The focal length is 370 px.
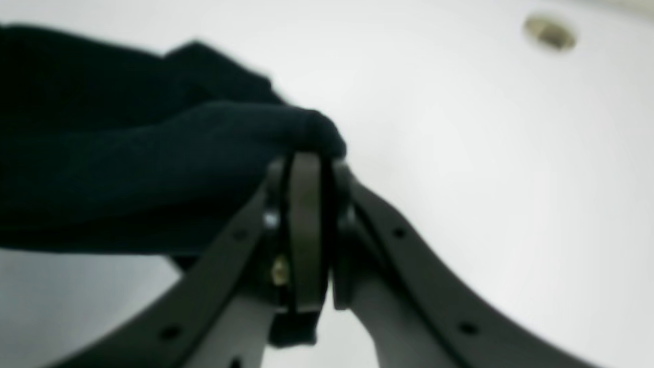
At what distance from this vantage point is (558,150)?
1.214ft

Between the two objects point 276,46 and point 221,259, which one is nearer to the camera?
point 221,259

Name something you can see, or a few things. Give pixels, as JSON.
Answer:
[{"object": "T-shirt", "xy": [58, 158]}]

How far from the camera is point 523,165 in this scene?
0.36 m

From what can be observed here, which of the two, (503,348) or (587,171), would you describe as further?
(587,171)

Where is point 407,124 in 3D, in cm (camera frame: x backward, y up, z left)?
(-36.0, 5.7, -7.7)

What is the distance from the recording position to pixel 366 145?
1.113ft

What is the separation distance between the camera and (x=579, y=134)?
0.38 m

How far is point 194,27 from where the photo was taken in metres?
0.38

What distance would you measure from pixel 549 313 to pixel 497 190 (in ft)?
0.36

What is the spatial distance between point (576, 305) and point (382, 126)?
21.9cm

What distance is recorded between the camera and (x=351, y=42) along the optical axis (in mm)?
402

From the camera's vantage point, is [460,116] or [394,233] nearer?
[394,233]

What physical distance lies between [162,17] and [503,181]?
37.7 cm

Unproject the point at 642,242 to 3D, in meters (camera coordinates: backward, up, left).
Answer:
(-0.323, -0.051, -0.275)

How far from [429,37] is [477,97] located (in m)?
0.09

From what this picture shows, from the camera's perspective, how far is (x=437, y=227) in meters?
0.31

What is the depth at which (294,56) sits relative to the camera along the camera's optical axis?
381 millimetres
